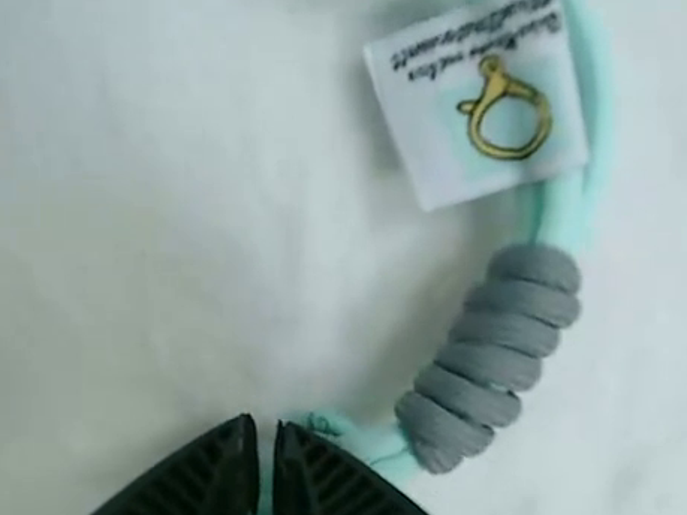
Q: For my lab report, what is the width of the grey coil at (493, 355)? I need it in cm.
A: 1.7 centimeters
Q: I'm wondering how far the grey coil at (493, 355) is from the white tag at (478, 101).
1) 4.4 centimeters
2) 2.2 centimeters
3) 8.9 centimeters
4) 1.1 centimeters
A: 1
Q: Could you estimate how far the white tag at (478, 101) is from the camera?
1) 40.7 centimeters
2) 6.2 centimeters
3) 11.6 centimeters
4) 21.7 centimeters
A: 3
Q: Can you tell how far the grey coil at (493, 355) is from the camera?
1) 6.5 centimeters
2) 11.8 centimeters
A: 2
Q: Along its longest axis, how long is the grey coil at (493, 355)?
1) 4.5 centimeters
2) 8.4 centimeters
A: 1
